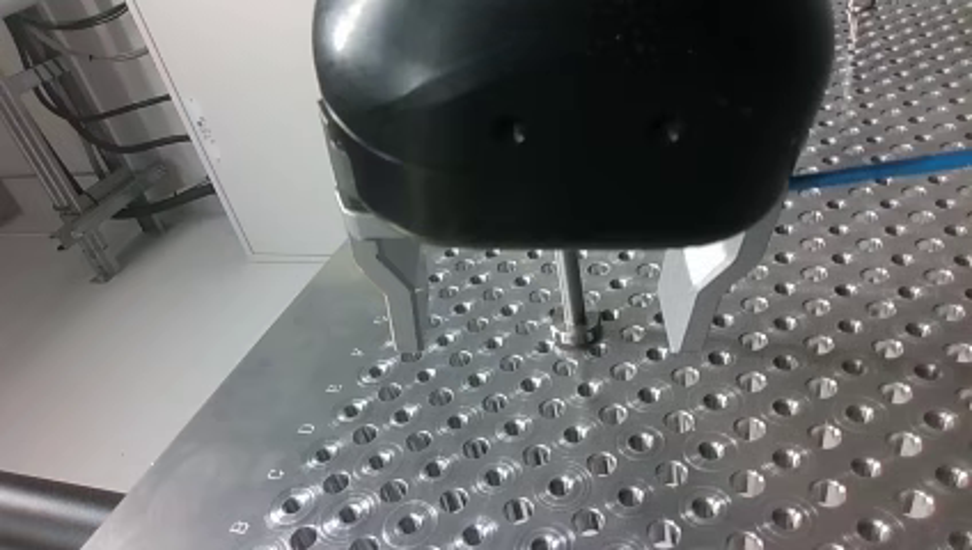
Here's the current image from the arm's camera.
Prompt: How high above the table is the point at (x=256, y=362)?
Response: 0.0 cm

